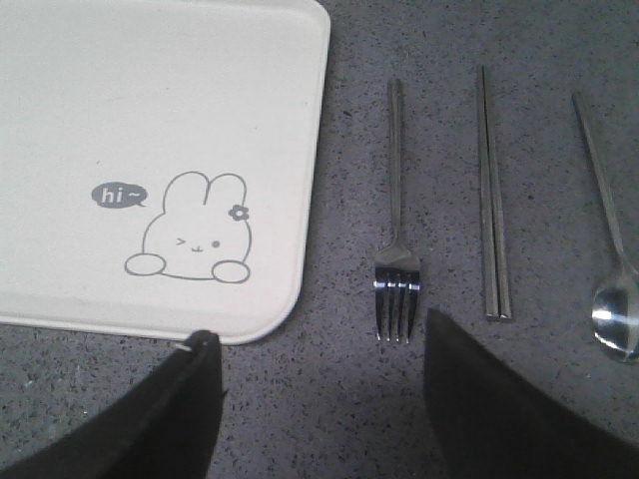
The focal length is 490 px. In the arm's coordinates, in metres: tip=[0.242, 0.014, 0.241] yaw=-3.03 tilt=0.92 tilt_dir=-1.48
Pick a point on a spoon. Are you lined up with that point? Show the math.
Spoon: pixel (619, 308)
Where the gripper would land if it went straight down: (323, 448)
Error right in the picture: about 0.156 m
Error up in the picture: about 0.065 m
Picture right, in the arm's axes = (cos(yaw), sin(yaw)) = (cos(-3.03), sin(-3.03)) = (-0.994, -0.111)
Picture up, in the arm's axes = (-sin(yaw), cos(yaw)) = (0.111, -0.994)
Move = error right * picture right + error up * picture up = 0.156 * (-0.994, -0.111) + 0.065 * (0.111, -0.994) = (-0.148, -0.082) m
Target = tip + move = (0.242, 0.014) + (-0.148, -0.082) = (0.094, -0.068) m
Length of the move = sqrt((-0.148)^2 + (-0.082)^2) = 0.169 m
Lined up (within 0.02 m)? 0.169 >= 0.02, so no
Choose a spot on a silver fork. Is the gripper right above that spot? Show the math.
Silver fork: pixel (396, 201)
Where the gripper would land if it went straight down: (323, 448)
Error right in the picture: about 0.046 m
Error up in the picture: about 0.132 m
Picture right, in the arm's axes = (cos(yaw), sin(yaw)) = (cos(-3.03), sin(-3.03)) = (-0.994, -0.111)
Picture up, in the arm's axes = (-sin(yaw), cos(yaw)) = (0.111, -0.994)
Move = error right * picture right + error up * picture up = 0.046 * (-0.994, -0.111) + 0.132 * (0.111, -0.994) = (-0.031, -0.136) m
Target = tip + move = (0.242, 0.014) + (-0.031, -0.136) = (0.211, -0.122) m
Length of the move = sqrt((-0.031)^2 + (-0.136)^2) = 0.139 m
Lined up (within 0.02 m)? 0.139 >= 0.02, so no
